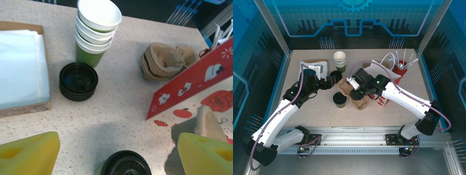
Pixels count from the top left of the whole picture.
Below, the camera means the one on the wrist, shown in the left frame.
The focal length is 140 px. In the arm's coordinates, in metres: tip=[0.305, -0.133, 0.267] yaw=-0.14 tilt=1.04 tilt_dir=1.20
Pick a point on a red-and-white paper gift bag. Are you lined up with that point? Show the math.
Red-and-white paper gift bag: pixel (189, 84)
Going straight down, the gripper lands at: (74, 158)
Error right in the picture ≈ 0.205 m
Error up in the picture ≈ 0.144 m
Picture right, in the arm's axes = (cos(yaw), sin(yaw)) = (cos(-0.14), sin(-0.14)) = (0.990, -0.140)
Picture up, in the arm's axes = (-sin(yaw), cos(yaw)) = (0.140, 0.990)
Move = error right × picture right + error up × picture up = 0.205 × (0.990, -0.140) + 0.144 × (0.140, 0.990) = (0.223, 0.114) m
Goal = tip + move = (0.305, -0.133) + (0.223, 0.114) = (0.528, -0.019) m
Distance to move = √(0.223² + 0.114²) = 0.250 m
Lined up (within 0.02 m)? 0.250 ≥ 0.02, so no
